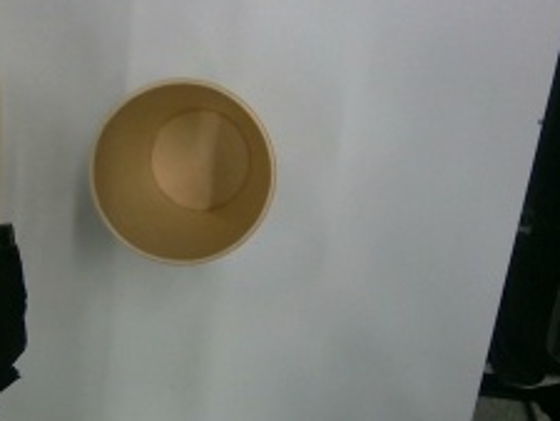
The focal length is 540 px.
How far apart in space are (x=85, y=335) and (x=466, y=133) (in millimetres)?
240

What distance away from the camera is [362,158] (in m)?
0.30

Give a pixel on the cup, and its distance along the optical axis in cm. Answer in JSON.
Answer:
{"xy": [185, 173], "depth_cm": 28.9}

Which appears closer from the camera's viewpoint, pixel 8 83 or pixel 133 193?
pixel 133 193

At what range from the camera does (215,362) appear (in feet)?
1.02

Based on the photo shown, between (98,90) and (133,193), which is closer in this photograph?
(133,193)

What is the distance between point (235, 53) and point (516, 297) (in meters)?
0.22

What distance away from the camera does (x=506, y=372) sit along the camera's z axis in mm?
378

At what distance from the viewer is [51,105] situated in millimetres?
282

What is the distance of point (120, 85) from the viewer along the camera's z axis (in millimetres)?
282

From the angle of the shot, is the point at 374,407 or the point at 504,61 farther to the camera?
the point at 374,407

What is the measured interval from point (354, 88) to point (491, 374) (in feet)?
0.76

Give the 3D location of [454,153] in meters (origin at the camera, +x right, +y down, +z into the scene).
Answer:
(0.092, -0.030, 0.299)

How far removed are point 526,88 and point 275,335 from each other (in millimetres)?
189

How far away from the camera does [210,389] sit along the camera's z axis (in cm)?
31.4

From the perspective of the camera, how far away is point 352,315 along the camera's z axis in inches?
12.25

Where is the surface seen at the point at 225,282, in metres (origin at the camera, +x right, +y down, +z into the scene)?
(-0.032, 0.041, 0.304)

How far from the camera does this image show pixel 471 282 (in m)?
0.31
